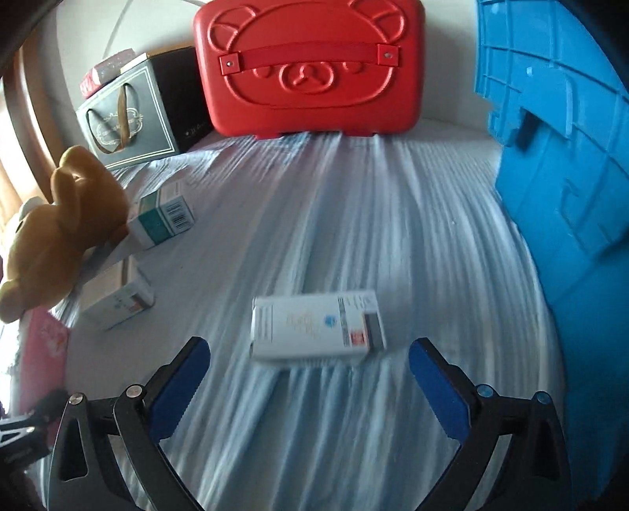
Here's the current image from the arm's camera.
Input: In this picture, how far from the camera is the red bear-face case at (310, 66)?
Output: Approximately 19.8 centimeters.
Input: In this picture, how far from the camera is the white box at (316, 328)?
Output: Approximately 10.5 centimeters.
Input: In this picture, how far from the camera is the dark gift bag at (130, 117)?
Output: Approximately 24.5 centimeters.
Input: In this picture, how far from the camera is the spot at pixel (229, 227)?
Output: Approximately 18.8 centimeters.
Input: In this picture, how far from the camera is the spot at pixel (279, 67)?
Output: Approximately 20.0 centimeters.
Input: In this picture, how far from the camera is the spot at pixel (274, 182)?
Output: Approximately 22.1 centimeters.
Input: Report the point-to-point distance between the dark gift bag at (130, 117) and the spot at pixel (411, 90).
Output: About 40.2 centimeters.
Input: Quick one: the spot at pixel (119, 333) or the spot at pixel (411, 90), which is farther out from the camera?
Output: The spot at pixel (411, 90) is further away.
